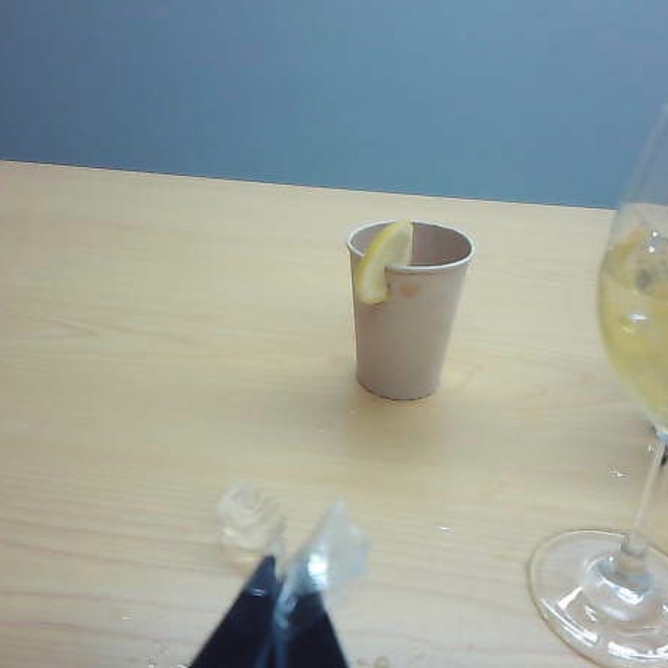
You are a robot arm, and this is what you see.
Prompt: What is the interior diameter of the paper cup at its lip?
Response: 0.07 metres

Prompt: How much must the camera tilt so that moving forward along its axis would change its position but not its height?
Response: 29°

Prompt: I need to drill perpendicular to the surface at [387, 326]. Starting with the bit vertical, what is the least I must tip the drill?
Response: 81°

